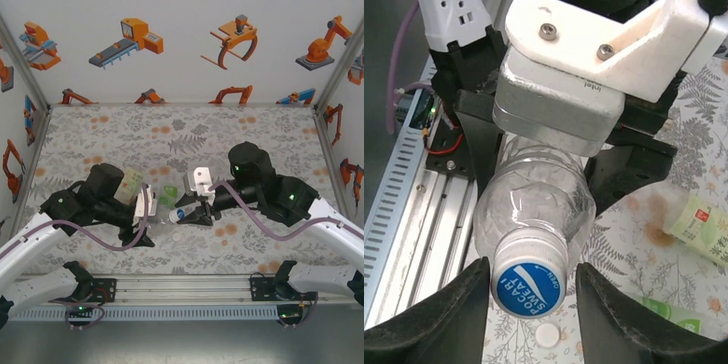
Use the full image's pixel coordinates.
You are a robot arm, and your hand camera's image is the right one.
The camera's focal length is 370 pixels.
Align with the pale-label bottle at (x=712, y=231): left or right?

right

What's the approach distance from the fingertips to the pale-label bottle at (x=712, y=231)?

about 21.4 centimeters

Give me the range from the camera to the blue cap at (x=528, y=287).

about 14.2 centimeters

